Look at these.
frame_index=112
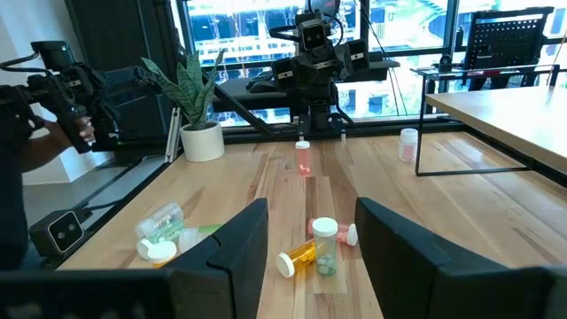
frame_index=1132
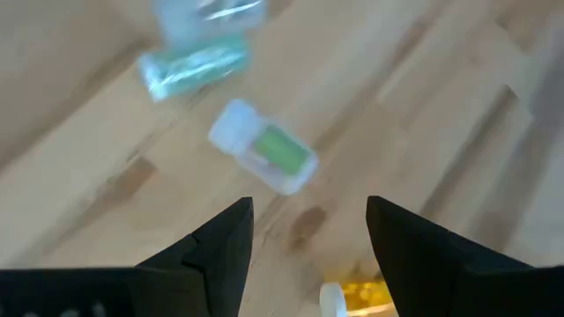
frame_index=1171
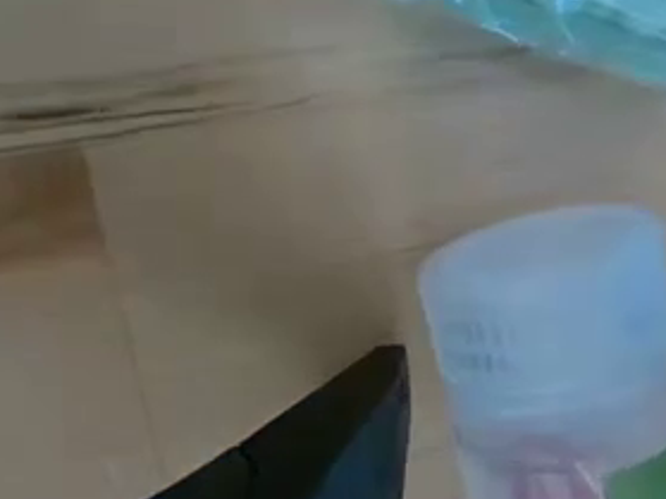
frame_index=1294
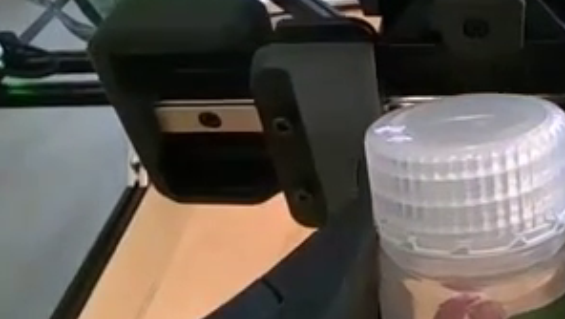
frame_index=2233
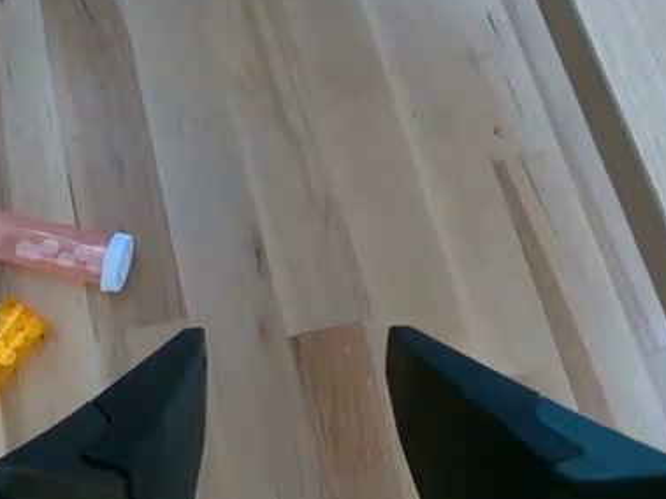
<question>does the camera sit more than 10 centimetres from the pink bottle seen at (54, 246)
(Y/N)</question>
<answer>Y</answer>
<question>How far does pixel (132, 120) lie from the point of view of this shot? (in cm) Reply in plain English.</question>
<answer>The camera is separated from pixel (132, 120) by 28 centimetres.</answer>
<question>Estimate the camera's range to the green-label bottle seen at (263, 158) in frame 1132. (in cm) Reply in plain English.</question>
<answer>The green-label bottle seen at (263, 158) in frame 1132 is at a depth of 16 centimetres.</answer>
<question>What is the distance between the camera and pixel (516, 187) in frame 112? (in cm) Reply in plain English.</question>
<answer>Looking through the camera, pixel (516, 187) in frame 112 is about 46 centimetres away.</answer>
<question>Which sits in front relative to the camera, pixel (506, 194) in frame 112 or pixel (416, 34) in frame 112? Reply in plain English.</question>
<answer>Between pixel (416, 34) in frame 112 and pixel (506, 194) in frame 112, the nearer to the camera turns out to be pixel (506, 194) in frame 112.</answer>
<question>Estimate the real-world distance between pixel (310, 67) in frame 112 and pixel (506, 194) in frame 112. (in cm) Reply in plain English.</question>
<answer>A string stretched from pixel (310, 67) in frame 112 to pixel (506, 194) in frame 112 would measure 39 centimetres.</answer>
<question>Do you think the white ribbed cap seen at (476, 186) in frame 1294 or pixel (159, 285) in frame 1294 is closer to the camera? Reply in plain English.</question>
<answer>Looking at the white ribbed cap seen at (476, 186) in frame 1294 and pixel (159, 285) in frame 1294, what sits nearer the lens is the white ribbed cap seen at (476, 186) in frame 1294.</answer>
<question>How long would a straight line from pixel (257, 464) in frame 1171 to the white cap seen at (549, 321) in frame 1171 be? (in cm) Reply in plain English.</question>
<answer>Measured in 3D, the distance from pixel (257, 464) in frame 1171 to the white cap seen at (549, 321) in frame 1171 is 3 centimetres.</answer>
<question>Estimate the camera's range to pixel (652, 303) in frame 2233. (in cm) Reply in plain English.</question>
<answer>The estimated depth of pixel (652, 303) in frame 2233 from the camera is 33 centimetres.</answer>
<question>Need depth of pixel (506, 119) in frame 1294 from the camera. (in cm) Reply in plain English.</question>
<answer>The distance between the lens and pixel (506, 119) in frame 1294 is 9 centimetres.</answer>
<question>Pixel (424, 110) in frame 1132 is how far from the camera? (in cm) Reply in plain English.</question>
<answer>Measured from the camera, pixel (424, 110) in frame 1132 is 23 centimetres away.</answer>
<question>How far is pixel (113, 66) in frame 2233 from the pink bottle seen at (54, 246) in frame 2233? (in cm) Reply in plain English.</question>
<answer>In the real scene, pixel (113, 66) in frame 2233 and the pink bottle seen at (54, 246) in frame 2233 are separated by 10 centimetres, point to point.</answer>
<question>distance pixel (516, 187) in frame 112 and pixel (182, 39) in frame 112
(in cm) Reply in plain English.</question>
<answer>The distance separating pixel (516, 187) in frame 112 and pixel (182, 39) in frame 112 is roughly 75 centimetres.</answer>
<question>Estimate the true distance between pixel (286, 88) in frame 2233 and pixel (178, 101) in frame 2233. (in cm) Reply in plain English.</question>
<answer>Taking depth into account, pixel (286, 88) in frame 2233 and pixel (178, 101) in frame 2233 are 6 centimetres apart.</answer>
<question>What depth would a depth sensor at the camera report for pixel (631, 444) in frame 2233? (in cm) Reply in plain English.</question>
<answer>Measured from the camera, pixel (631, 444) in frame 2233 is 7 centimetres away.</answer>
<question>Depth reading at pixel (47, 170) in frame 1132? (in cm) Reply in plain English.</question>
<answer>The camera depth at pixel (47, 170) in frame 1132 is 16 centimetres.</answer>
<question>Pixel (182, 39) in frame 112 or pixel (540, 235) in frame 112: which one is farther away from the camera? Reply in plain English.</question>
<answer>Of pixel (182, 39) in frame 112 and pixel (540, 235) in frame 112, the more distant from the viewpoint is pixel (182, 39) in frame 112.</answer>
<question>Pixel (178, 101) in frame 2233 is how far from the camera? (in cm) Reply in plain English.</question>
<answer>The distance from the camera to pixel (178, 101) in frame 2233 is 29 centimetres.</answer>
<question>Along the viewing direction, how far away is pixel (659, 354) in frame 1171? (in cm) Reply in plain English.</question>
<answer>The estimated depth of pixel (659, 354) in frame 1171 from the camera is 9 centimetres.</answer>
